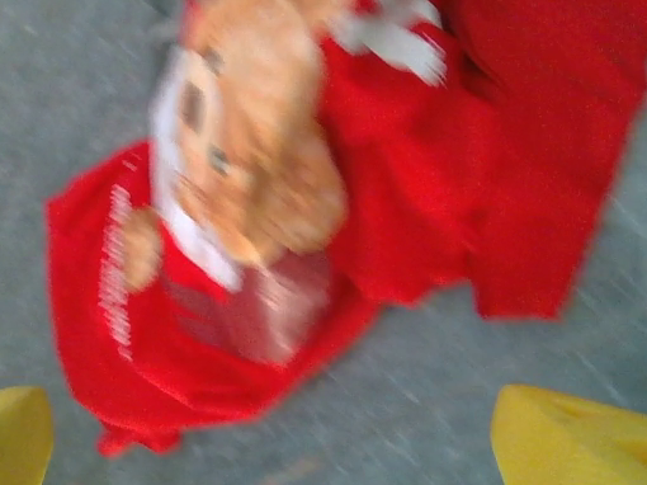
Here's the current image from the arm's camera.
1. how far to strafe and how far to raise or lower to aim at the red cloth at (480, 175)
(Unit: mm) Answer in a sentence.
In the wrist camera view, aligning the jaws with the red cloth at (480, 175) takes a move of 82 mm to the right and 4 mm up.
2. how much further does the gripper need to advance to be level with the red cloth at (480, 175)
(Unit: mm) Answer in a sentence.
Counting only the direction the gripper points, the red cloth at (480, 175) is ahead of the jaw tips by 112 mm.
